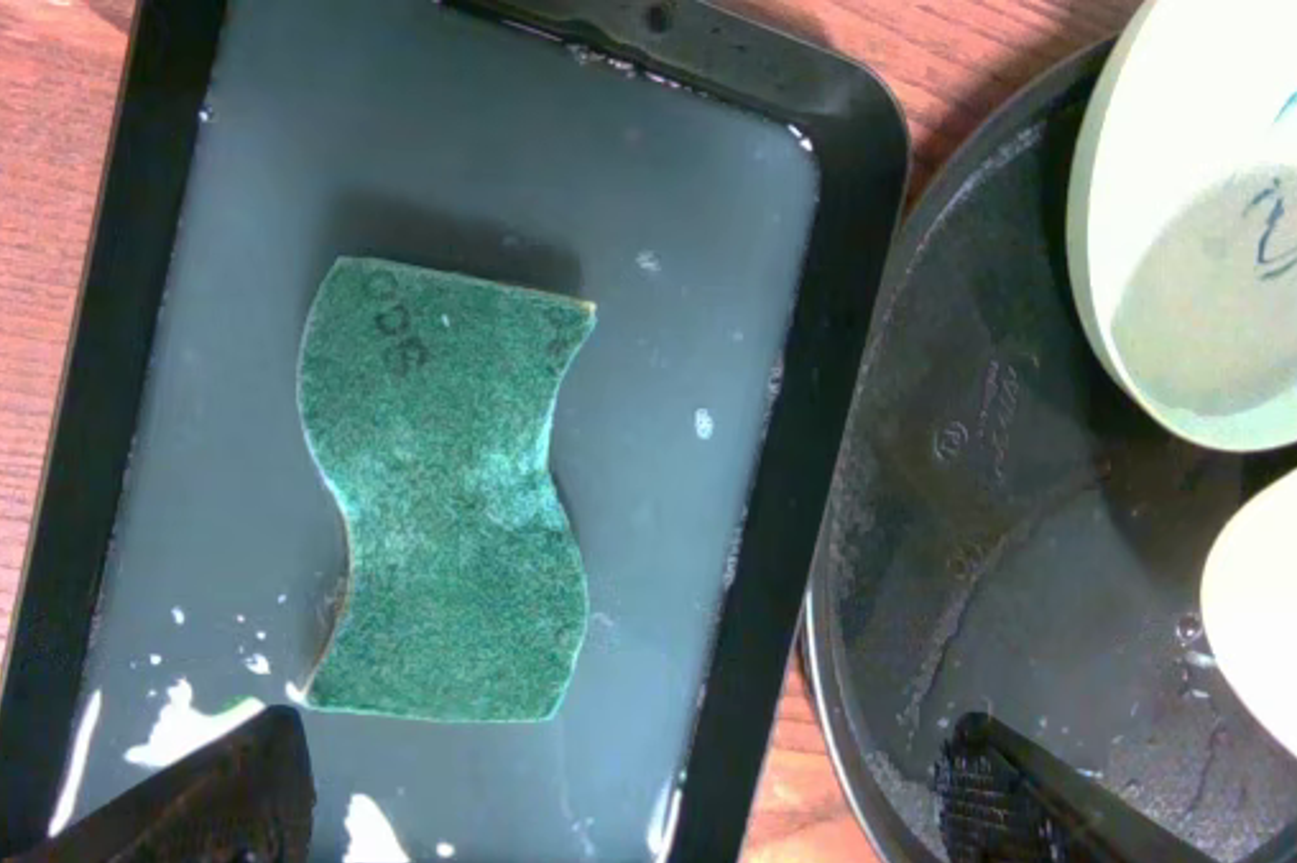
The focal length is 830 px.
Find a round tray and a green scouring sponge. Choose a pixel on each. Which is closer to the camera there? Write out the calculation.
Round tray: at (1004, 514), depth ≈ 29.0 cm
Green scouring sponge: at (445, 486), depth ≈ 21.2 cm
Comparison: 21.2 < 29.0
Closer: green scouring sponge
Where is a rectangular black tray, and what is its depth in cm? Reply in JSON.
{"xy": [825, 335], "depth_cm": 24.7}
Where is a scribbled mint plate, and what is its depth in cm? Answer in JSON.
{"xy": [1247, 215], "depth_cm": 29.2}
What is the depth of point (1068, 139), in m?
0.279
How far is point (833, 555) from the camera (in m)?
0.269
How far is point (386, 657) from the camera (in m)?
0.215
